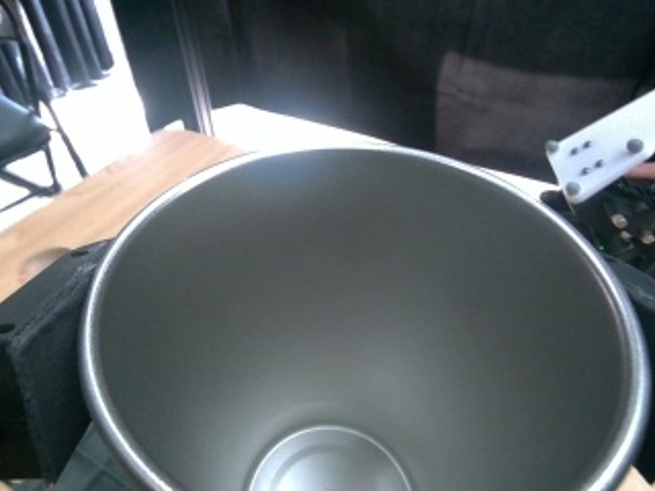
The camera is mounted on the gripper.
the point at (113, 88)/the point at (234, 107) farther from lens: point at (113, 88)
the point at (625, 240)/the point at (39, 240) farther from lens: point at (39, 240)
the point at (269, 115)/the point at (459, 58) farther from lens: point at (269, 115)
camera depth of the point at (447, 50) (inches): 44.7
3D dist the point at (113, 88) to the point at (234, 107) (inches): 37.7
